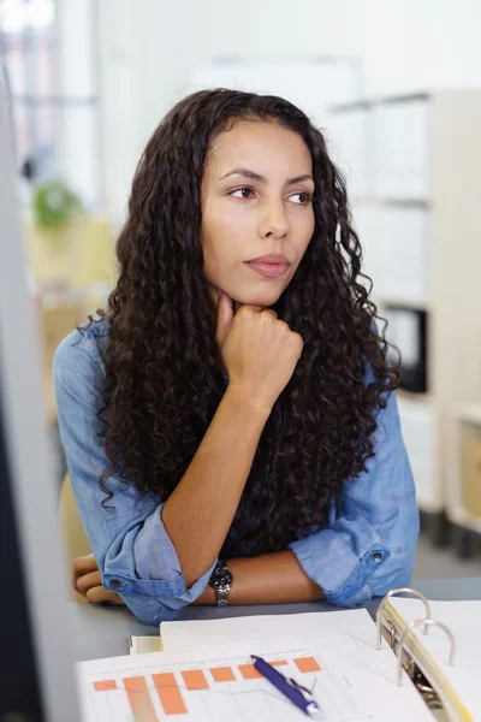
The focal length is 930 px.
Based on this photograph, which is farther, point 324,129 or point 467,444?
point 467,444

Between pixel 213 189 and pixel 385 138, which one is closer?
pixel 213 189

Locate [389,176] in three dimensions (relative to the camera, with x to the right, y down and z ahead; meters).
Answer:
(0.63, -0.78, 3.91)

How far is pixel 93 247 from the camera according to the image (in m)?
5.93

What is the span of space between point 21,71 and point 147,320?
5.80 metres

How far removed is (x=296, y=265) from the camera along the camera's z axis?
50.6 inches

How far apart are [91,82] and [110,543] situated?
233 inches

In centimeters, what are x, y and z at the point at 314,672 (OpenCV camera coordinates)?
(7, 30, 90)

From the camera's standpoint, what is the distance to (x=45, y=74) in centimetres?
663

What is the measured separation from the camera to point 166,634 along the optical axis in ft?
3.37

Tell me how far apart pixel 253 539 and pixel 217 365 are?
0.84 ft

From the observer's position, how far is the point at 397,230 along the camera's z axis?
3863 mm

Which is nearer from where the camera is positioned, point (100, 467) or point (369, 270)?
point (100, 467)

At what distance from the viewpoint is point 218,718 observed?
806 millimetres

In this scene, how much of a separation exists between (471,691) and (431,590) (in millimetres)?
374

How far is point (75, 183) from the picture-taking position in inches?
263

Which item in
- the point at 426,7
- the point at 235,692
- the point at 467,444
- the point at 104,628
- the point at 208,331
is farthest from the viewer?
the point at 426,7

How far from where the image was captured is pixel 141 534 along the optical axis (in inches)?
46.0

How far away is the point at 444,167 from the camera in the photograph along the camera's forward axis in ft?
11.8

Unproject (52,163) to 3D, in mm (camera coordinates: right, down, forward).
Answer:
(-1344, -1413, 6617)

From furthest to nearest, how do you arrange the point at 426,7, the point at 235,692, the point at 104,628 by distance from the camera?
the point at 426,7 > the point at 104,628 > the point at 235,692

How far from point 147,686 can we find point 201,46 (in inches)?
214

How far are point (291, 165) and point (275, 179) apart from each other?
3 cm
